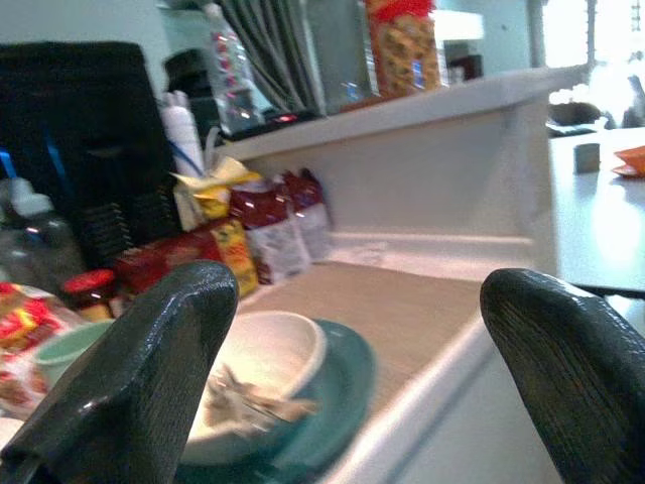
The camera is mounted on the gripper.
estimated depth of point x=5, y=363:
42 cm
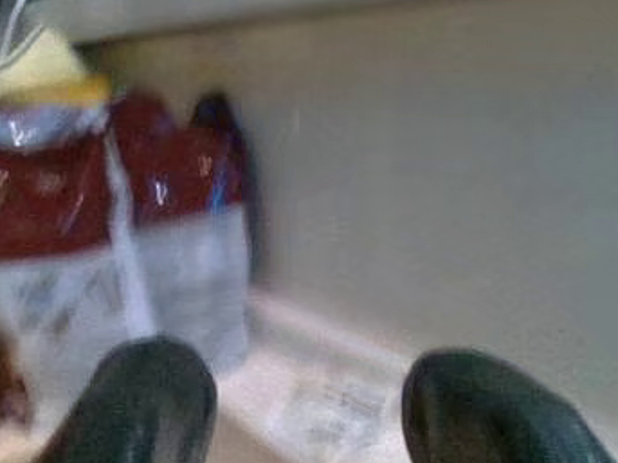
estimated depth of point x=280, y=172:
41 cm
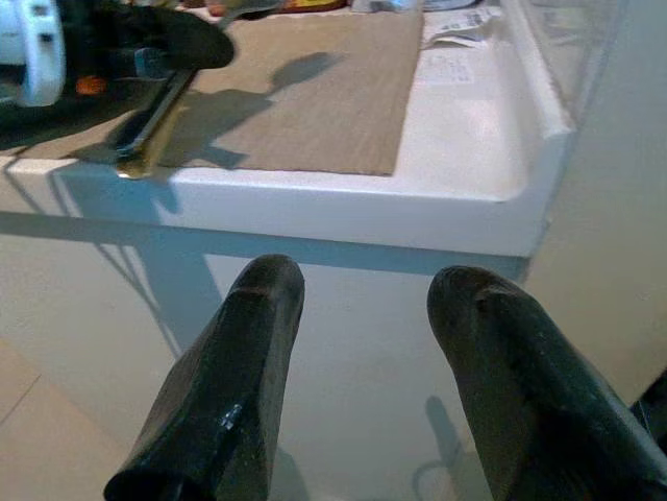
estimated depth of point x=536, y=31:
23 cm
